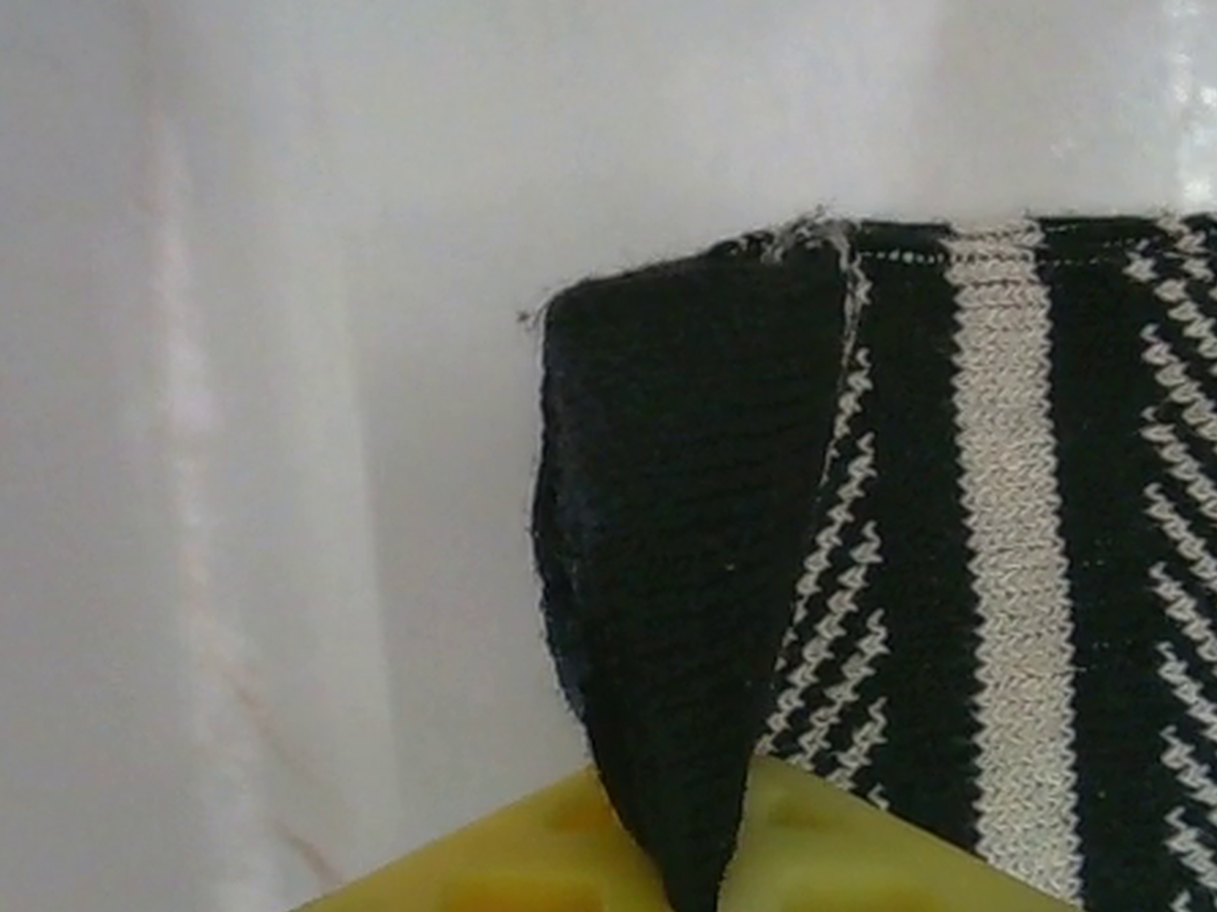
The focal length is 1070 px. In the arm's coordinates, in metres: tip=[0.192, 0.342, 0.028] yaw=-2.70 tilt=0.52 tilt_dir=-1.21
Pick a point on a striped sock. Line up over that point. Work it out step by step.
Striped sock: pixel (1120, 603)
Spot straight below the gripper: (686, 772)
Offset right in the image ~ 0.046 m
Offset up in the image ~ 0.017 m
Image right, in the arm's axes = (cos(yaw), sin(yaw)) = (cos(-2.70), sin(-2.70)) = (-0.904, -0.427)
Image up, in the arm's axes = (-sin(yaw), cos(yaw)) = (0.427, -0.904)
Move = offset right * image right + offset up * image up = 0.046 * (-0.904, -0.427) + 0.017 * (0.427, -0.904) = (-0.034, -0.035) m
Goal = tip + move = (0.192, 0.342) + (-0.034, -0.035) = (0.158, 0.307) m
Distance to move = sqrt((-0.034)**2 + (-0.035)**2) = 0.049 m
Lined up to begin with (within 0.02 m)? 0.049 >= 0.02, so no
